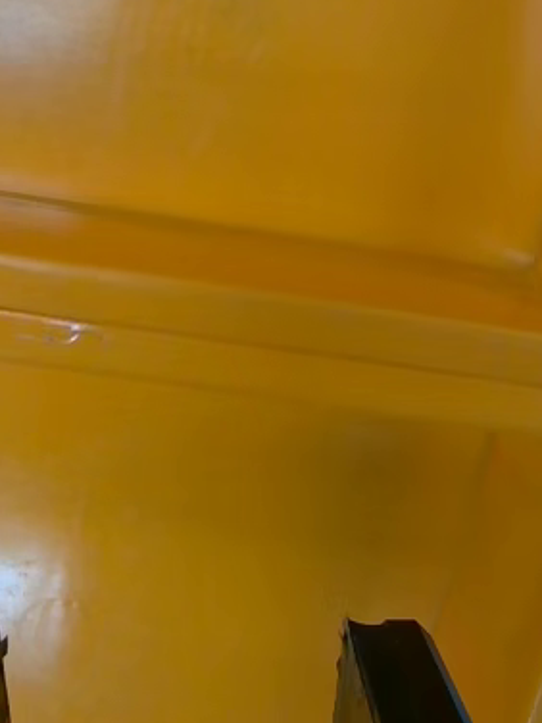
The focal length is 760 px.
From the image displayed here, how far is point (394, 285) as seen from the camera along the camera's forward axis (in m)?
0.235

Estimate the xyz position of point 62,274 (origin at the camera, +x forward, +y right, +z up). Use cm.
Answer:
(19.2, -5.4, 2.3)

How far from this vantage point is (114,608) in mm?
305

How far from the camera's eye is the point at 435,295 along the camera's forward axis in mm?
234

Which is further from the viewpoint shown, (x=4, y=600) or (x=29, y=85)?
(x=4, y=600)

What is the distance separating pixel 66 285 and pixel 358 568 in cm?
17.8

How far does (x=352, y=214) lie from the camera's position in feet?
0.860

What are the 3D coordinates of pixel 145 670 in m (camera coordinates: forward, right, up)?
(0.317, -0.052, -0.126)

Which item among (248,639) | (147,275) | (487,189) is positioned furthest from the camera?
(248,639)

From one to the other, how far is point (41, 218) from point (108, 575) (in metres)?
0.146

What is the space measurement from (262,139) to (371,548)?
16.4cm

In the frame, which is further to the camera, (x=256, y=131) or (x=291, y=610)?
(x=291, y=610)

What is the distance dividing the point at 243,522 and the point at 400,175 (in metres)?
0.142

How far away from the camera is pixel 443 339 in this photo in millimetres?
212

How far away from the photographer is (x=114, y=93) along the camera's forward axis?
237 millimetres

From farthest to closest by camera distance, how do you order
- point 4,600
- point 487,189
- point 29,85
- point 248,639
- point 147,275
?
point 248,639
point 4,600
point 487,189
point 29,85
point 147,275

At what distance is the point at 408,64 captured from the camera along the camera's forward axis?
247 mm

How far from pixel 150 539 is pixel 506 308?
15.6cm

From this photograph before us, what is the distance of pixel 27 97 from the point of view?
0.233 metres

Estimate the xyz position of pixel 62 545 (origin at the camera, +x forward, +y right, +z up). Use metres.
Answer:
(0.291, -0.081, -0.071)

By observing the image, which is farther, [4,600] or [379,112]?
[4,600]

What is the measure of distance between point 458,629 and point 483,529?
1.66 inches

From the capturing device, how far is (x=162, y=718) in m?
0.327
